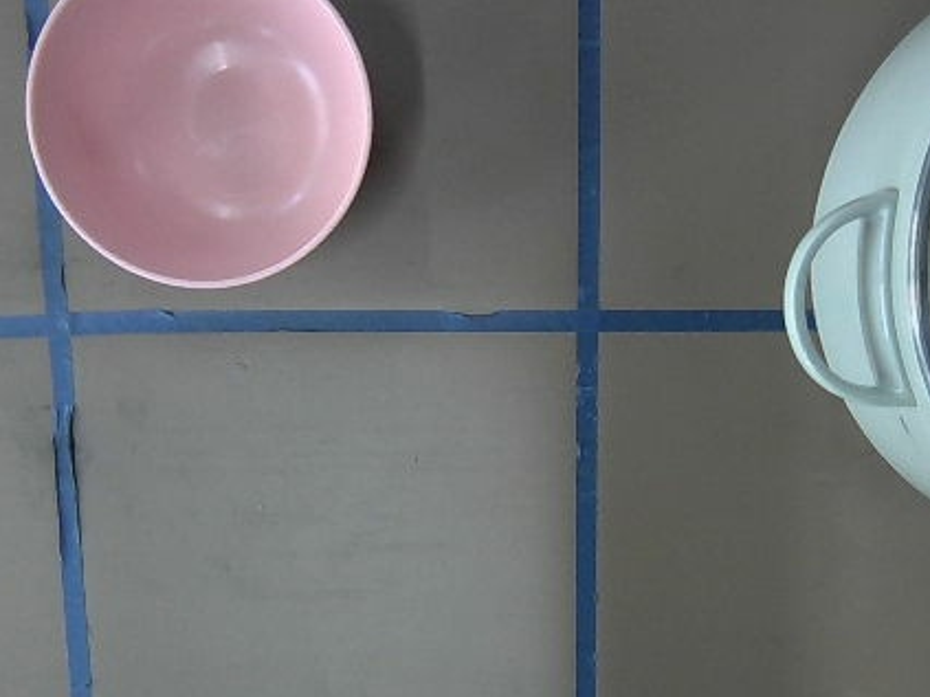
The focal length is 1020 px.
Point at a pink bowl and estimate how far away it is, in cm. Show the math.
Position in the image: (198, 104)
Opposite edges: (27, 112), (370, 112)
Size in the image = 370 - 27 = 343 px
Physical size ~ 13.4 cm
Distance = focal length * physical size / size in the image = 1020 * 13.4 / 343 = 39.8 cm
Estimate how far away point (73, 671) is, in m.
0.485
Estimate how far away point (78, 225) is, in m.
0.400
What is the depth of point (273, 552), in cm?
47.7
